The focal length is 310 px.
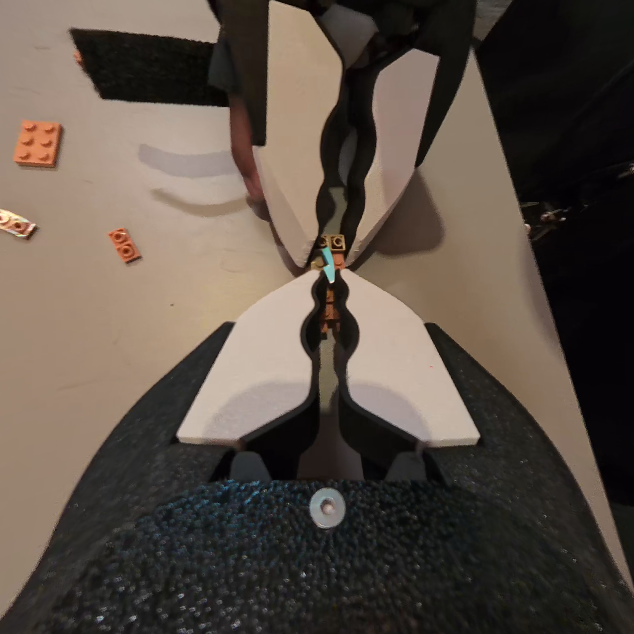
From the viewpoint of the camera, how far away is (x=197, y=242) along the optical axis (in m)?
0.159

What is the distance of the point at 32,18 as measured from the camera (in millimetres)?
169

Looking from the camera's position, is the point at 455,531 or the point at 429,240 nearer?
the point at 455,531

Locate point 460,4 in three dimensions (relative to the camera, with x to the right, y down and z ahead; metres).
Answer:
(0.053, -0.116, 0.104)

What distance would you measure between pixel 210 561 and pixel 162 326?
0.122 metres

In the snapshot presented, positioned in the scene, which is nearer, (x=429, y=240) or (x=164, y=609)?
(x=164, y=609)

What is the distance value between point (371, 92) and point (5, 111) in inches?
7.31

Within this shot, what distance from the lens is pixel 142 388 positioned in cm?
14.4

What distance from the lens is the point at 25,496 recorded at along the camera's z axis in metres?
0.132

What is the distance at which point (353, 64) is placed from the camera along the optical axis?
5.29 inches

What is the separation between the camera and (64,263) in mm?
149

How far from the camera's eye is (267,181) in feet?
0.383

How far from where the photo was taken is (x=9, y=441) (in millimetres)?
134

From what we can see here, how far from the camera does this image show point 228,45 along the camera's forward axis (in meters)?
0.092

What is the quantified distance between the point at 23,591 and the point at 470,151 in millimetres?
254

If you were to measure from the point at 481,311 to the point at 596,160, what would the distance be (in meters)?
0.112

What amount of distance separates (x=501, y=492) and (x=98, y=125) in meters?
0.227

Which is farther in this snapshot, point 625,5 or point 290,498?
point 625,5

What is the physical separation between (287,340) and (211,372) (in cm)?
2.1

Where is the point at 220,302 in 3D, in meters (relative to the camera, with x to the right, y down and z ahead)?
(-0.048, -0.008, 0.155)

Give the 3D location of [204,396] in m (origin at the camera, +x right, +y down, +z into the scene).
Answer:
(-0.026, 0.018, 0.074)
